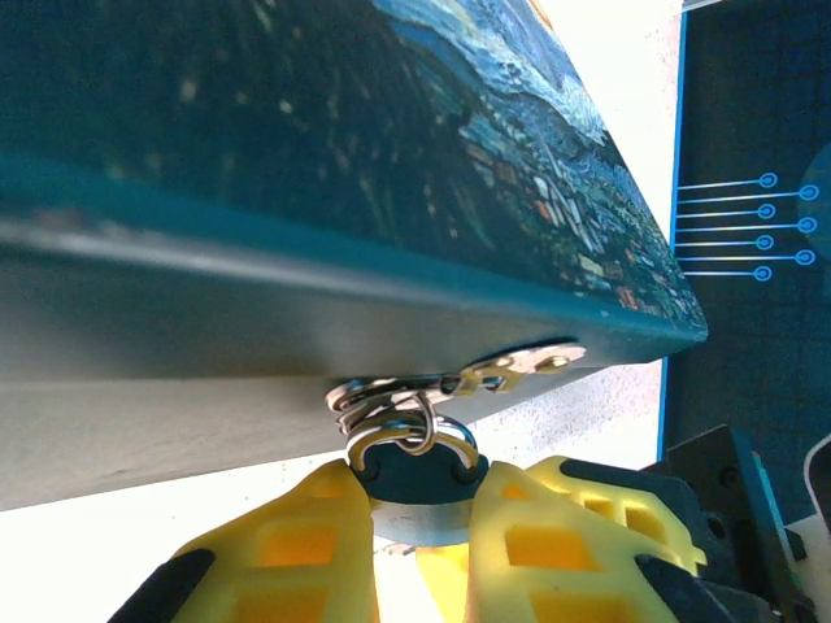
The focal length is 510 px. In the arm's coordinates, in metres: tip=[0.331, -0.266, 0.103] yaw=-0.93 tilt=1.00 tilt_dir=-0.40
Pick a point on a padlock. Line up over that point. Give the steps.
Padlock: at (416, 471)
Going straight down, the gripper lands at: (174, 420)
Offset right in the picture ~ -0.007 m (as if seen from straight overhead; perspective puts the point's pixel right of the landing spot)
Offset up in the picture ~ 0.006 m (as if seen from straight overhead; perspective puts the point's pixel below the landing spot)
Picture right, in the arm's axes = (cos(yaw), sin(yaw)) = (cos(-0.93), sin(-0.93)) = (0.598, -0.802)
Picture up, in the arm's axes = (-sin(yaw), cos(yaw)) = (0.802, 0.598)
Move = offset right * picture right + offset up * picture up = -0.007 * (0.598, -0.802) + 0.006 * (0.802, 0.598) = (0.001, 0.009) m
New position = tip + move = (0.331, -0.266) + (0.001, 0.009) = (0.332, -0.257) m
Length of the move = sqrt(0.001**2 + 0.009**2) = 0.009 m
Lined up before the move (within 0.02 m)? 0.009 < 0.02, so yes
